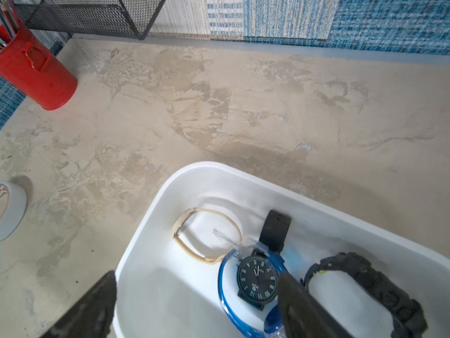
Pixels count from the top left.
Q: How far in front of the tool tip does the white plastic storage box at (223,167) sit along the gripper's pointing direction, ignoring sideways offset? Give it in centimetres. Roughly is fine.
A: 11 cm
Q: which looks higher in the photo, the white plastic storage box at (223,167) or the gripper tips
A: the white plastic storage box at (223,167)
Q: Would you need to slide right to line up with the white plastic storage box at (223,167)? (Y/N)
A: Y
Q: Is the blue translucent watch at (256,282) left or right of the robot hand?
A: right
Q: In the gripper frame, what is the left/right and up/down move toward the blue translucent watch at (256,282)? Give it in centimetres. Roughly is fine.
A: right: 6 cm, down: 9 cm
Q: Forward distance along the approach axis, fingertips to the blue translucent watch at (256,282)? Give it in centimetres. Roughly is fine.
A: 7 cm
